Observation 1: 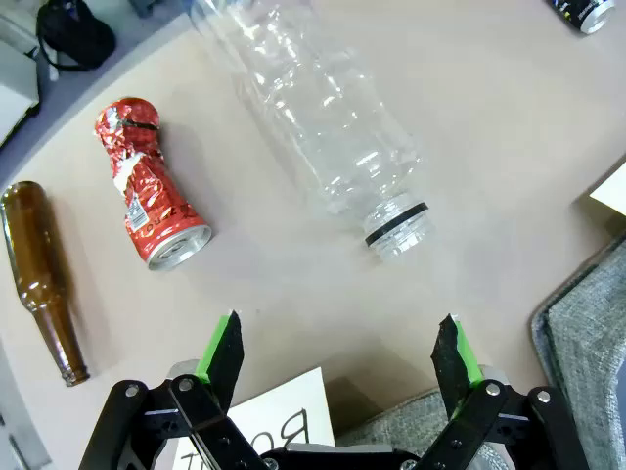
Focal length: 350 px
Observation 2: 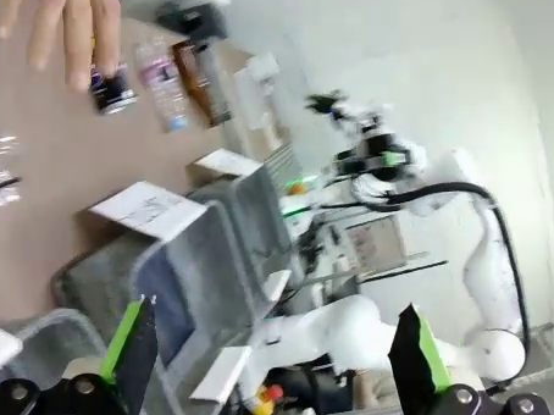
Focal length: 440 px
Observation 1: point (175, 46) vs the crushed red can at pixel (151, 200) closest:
The crushed red can at pixel (151, 200)
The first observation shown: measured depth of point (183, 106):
27.5 centimeters
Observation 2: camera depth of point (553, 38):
228.4 centimeters
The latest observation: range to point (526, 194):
315.1 centimeters
